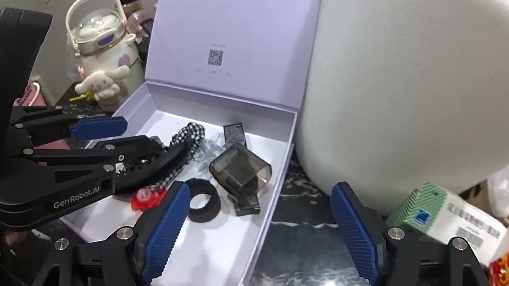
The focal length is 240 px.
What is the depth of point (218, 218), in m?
0.235
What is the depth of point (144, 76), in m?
0.361
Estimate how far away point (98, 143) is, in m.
0.143
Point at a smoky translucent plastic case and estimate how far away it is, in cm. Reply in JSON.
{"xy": [240, 166], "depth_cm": 22.0}
